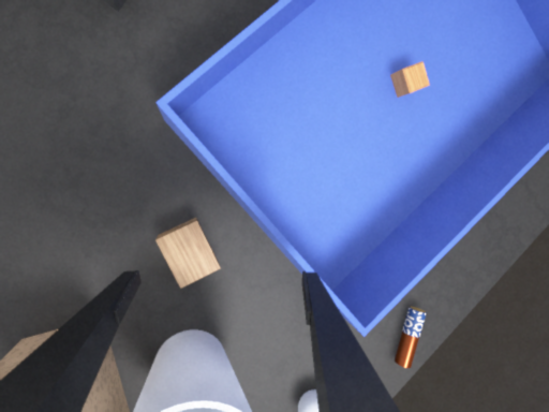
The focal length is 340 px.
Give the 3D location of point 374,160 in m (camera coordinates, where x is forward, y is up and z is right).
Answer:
(0.282, 0.037, 0.082)

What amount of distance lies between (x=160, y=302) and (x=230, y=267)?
0.185 ft

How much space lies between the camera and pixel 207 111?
0.246 meters

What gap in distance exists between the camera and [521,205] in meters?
0.326

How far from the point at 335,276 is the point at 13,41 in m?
0.276

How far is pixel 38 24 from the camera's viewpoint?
21.9 centimetres

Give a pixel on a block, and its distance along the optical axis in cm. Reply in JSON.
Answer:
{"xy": [188, 252], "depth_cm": 23.7}

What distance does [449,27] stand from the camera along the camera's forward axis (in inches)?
11.28

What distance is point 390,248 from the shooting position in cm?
27.4

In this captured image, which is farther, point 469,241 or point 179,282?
point 469,241

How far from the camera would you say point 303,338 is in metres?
0.285

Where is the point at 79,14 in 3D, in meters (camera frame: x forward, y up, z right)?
(0.224, 0.125, -0.127)

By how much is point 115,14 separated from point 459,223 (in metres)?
0.274

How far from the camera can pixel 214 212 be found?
258 millimetres

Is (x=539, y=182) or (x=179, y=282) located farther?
(x=539, y=182)

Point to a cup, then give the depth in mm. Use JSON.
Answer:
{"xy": [192, 378], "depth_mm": 186}

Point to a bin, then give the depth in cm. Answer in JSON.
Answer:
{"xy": [365, 143], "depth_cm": 27.8}

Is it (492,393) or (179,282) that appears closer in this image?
(179,282)

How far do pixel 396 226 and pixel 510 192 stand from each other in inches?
4.91

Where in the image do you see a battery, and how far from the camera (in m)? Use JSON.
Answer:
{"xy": [410, 337], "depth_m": 0.295}

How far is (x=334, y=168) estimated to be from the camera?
0.898 ft
